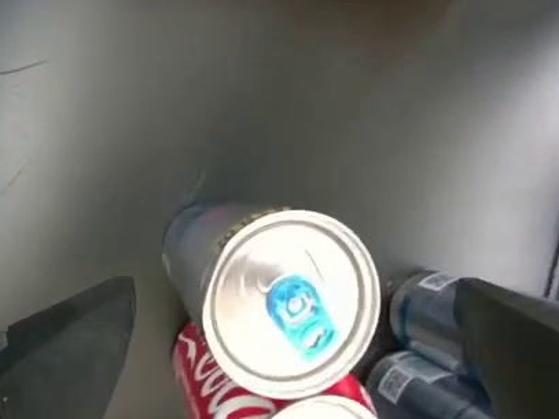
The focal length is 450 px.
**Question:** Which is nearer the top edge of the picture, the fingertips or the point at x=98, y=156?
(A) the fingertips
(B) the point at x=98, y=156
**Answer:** B

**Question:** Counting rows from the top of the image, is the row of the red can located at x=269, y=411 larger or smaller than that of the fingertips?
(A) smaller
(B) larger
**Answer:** B

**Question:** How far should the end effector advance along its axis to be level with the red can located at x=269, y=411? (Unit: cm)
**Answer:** 1.0 centimeters

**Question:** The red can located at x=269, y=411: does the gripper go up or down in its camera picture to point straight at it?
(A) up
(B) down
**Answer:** B

